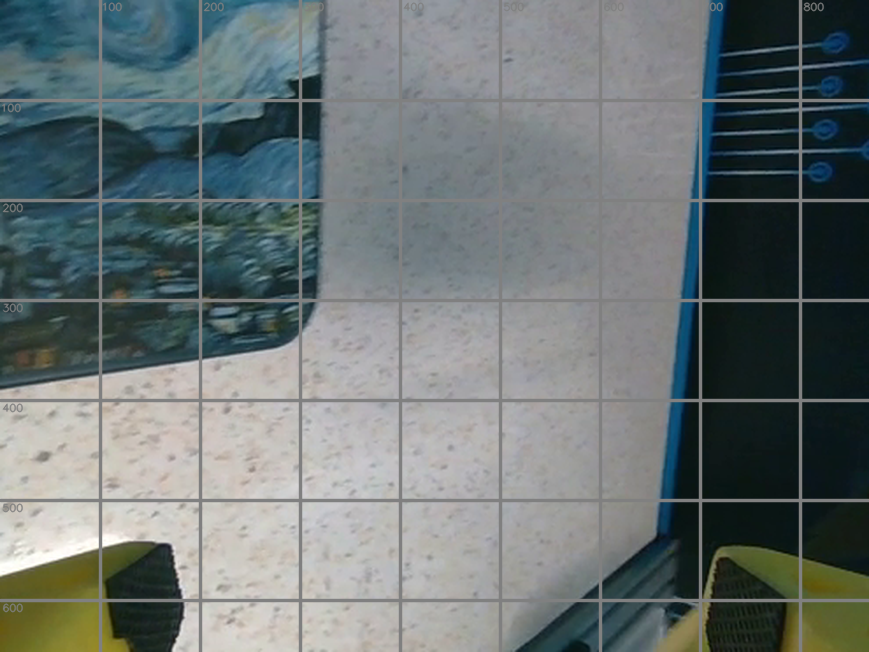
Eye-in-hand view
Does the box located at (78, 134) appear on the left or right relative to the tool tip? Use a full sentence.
With respect to the fingers, the box located at (78, 134) is located on the left.
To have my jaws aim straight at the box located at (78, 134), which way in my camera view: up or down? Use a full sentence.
Going by the hand-eye camera, the hand must shift toward the box located at (78, 134) up.
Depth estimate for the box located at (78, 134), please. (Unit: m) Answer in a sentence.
The camera's distance to the box located at (78, 134) comes out to 0.121 meters.
